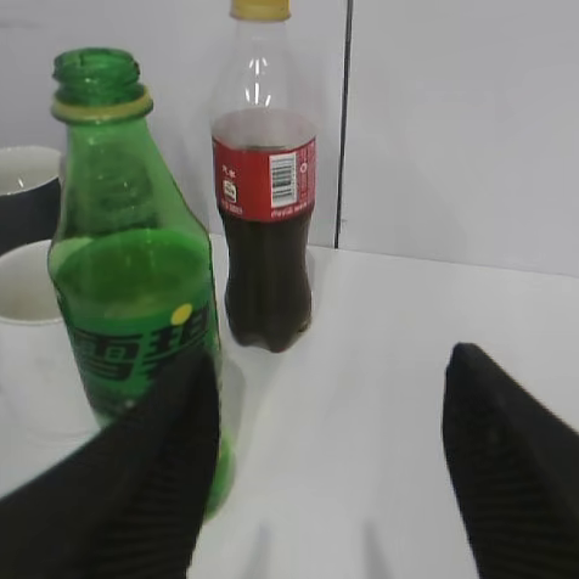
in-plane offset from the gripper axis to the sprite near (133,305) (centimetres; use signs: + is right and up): -7.5, -3.4
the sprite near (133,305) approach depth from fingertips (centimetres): 10.5
